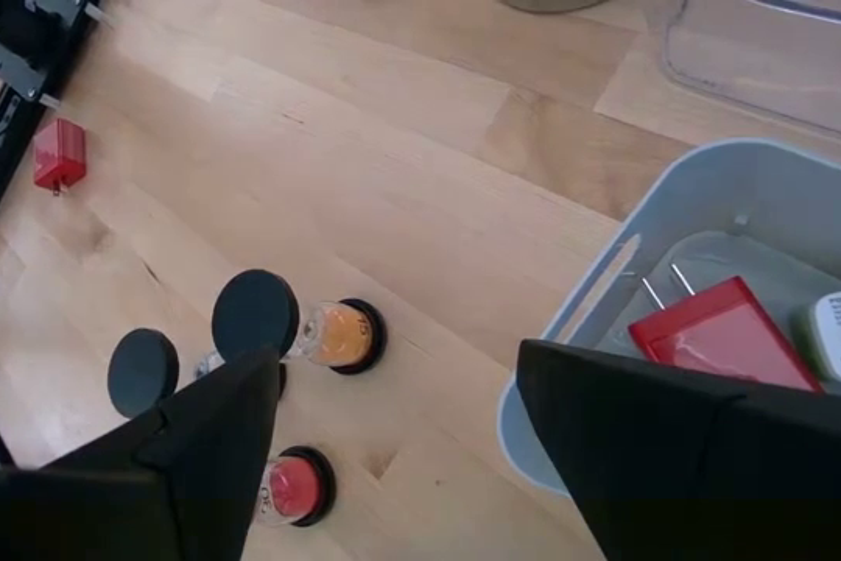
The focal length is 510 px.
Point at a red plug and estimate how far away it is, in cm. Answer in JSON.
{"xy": [59, 139], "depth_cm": 48.5}
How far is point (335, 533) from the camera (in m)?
0.295
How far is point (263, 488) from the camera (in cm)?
29.7
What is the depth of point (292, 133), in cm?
37.0
